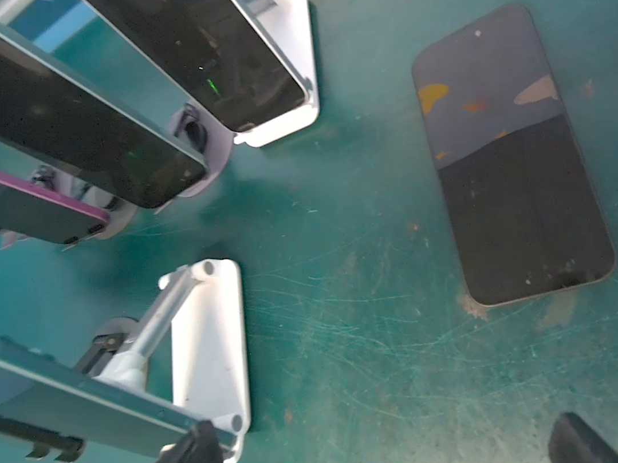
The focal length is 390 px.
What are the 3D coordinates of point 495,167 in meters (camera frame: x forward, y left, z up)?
(0.190, -0.099, 0.032)

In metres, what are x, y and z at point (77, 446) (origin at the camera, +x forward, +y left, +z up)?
(0.304, 0.153, -0.137)

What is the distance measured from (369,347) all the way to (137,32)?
213mm

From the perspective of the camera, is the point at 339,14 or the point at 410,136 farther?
the point at 339,14

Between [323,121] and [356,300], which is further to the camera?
[323,121]

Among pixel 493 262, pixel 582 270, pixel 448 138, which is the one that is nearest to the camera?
pixel 582 270

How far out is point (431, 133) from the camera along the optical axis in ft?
0.707

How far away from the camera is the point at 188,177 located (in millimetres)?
300

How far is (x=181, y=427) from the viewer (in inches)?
8.73

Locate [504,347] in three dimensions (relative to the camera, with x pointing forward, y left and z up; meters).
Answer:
(0.180, -0.098, -0.054)

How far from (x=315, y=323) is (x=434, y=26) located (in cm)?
19.1

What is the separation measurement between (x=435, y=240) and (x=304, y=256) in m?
0.091

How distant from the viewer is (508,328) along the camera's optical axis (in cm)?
18.0

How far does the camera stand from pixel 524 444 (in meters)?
0.168

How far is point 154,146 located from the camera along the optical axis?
275mm

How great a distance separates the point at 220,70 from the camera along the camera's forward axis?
250mm

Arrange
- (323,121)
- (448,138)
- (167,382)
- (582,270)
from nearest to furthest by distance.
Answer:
(582,270), (448,138), (323,121), (167,382)

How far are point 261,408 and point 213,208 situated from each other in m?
0.146

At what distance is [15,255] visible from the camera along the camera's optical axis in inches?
19.88

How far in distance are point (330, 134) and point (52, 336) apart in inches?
13.38

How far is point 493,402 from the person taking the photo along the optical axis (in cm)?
17.9

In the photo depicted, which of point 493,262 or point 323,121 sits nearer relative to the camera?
point 493,262

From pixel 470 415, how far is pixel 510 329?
4.5 cm
